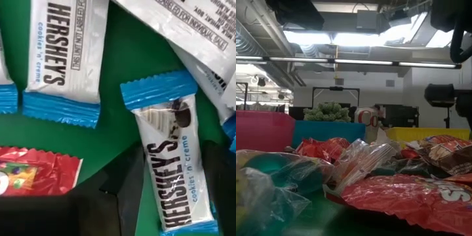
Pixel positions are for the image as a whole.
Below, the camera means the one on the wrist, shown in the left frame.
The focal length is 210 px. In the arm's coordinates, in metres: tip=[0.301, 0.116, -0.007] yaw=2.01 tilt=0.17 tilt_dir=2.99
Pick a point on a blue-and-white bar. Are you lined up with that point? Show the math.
Blue-and-white bar: at (170, 164)
Where the gripper would land: (170, 154)
Gap right in the image ≈ -0.002 m
Gap up in the image ≈ -0.001 m
Image right, in the arm's axes = (cos(yaw), sin(yaw)) = (cos(2.01), sin(2.01)) = (-0.425, 0.905)
Image up, in the arm's axes = (-sin(yaw), cos(yaw)) = (-0.905, -0.425)
Move = gap right × image right + gap up × image up = -0.002 × (-0.425, 0.905) + (-0.001) × (-0.905, -0.425) = (0.002, -0.001) m
Goal = tip + move = (0.301, 0.116) + (0.002, -0.001) = (0.303, 0.115) m
Distance to move = √(0.002² + (-0.001)²) = 0.002 m
Lined up (within 0.02 m)? 0.002 < 0.02, so yes
